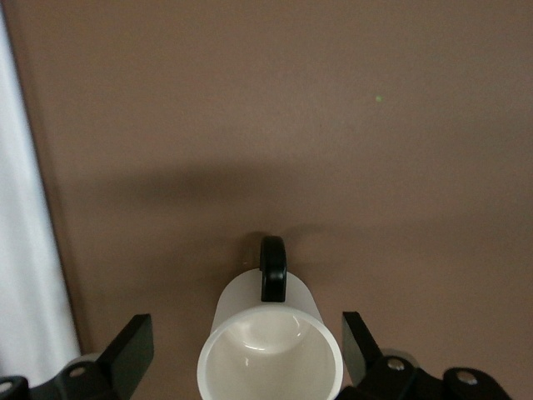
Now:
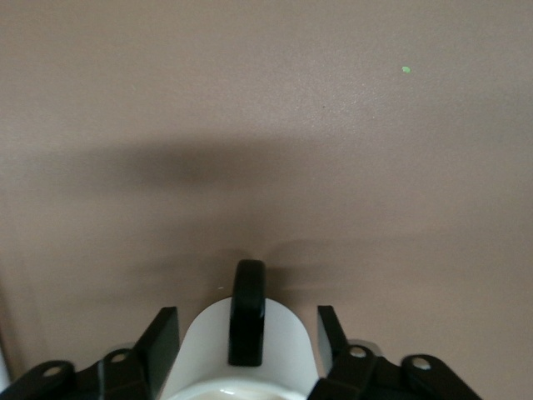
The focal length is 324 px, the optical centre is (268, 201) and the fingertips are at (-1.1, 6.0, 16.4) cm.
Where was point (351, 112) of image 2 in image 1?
[340, 128]
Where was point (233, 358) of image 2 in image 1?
[265, 296]
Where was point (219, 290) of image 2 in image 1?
[245, 264]
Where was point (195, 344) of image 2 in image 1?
[230, 302]
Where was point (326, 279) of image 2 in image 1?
[335, 254]
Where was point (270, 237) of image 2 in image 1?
[285, 222]
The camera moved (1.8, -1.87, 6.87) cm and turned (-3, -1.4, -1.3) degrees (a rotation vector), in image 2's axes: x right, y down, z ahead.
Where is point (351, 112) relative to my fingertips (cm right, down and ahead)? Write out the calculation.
In image 1: (340, 128)
Lens distortion: small
Corrected for the turn = (340, 128) rotated by (3, 1.4, 1.3) degrees = (351, 111)
Shift in y = 111 - 112 = -1 px, too small to triangulate
Depth ≈ 19.6 cm
Right of the camera = (x - centre x) · depth / focal length = (351 - 268) · 19.6 / 324 = 5.0 cm
Down from the camera = (y - centre y) · depth / focal length = (112 - 201) · 19.6 / 324 = -5.4 cm
Offset = (right, down, depth) - fingertips = (5.0, -5.4, 19.6) - (-1.1, 6.0, 16.4) = (6.1, -11.4, 3.2) cm
Is that point where the fingertips would close? no
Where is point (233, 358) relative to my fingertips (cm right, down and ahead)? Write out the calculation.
In image 1: (265, 296)
Lens distortion: small
Corrected for the turn = (265, 296) rotated by (3, 1.4, 1.3) degrees = (271, 278)
Shift in y = 278 - 358 = -80 px
Pixels from centre = 278 - 201 = 77 px
Depth = (focal length · move down - pixels from centre · move ahead) / shift = (324 · (-1.87) - 77 · 6.87) / (-80) = (-605.88 - 528.99) / (-80) = -1134.87 / (-80) = 14.2 cm
Right of the camera = (x - centre x) · depth / focal length = (233 - 268) · 14.2 / 324 = -1.5 cm
Down from the camera = (y - centre y) · depth / focal length = (358 - 201) · 14.2 / 324 = 6.9 cm
Offset = (right, down, depth) - fingertips = (-1.5, 6.9, 14.2) - (-1.1, 6.0, 16.4) = (-0.4, 0.9, -2.2) cm
Is that point where the fingertips would close? yes
